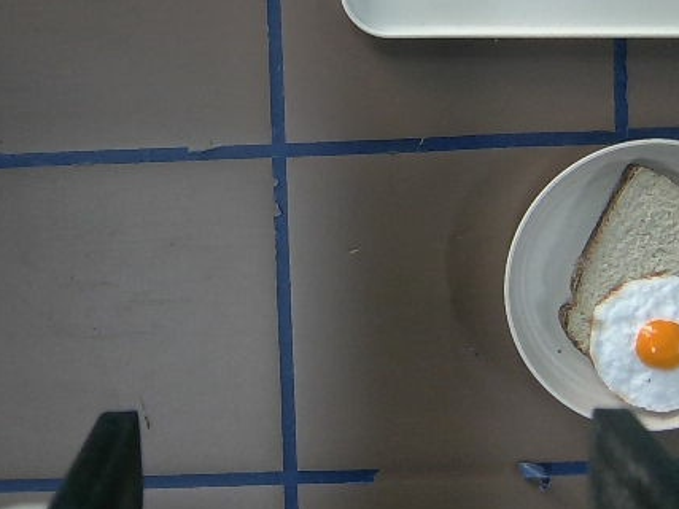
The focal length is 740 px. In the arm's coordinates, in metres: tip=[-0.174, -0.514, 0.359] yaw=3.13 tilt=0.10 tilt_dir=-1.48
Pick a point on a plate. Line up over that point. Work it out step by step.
Plate: pixel (544, 274)
Going straight down, the gripper lands at: (329, 237)
Gap right in the image ≈ 0.149 m
Gap up in the image ≈ -0.027 m
Image right, in the arm's axes = (cos(yaw), sin(yaw)) = (cos(3.13), sin(3.13)) = (-1.000, 0.012)
Image up, in the arm's axes = (-sin(yaw), cos(yaw)) = (-0.012, -1.000)
Move = gap right * image right + gap up * image up = 0.149 * (-1.000, 0.012) + (-0.027) * (-0.012, -1.000) = (-0.149, 0.029) m
Goal = tip + move = (-0.174, -0.514) + (-0.149, 0.029) = (-0.323, -0.485) m
Distance to move = sqrt((-0.149)^2 + 0.029^2) = 0.152 m
Lined up already (within 0.02 m)? 0.152 >= 0.02, so no
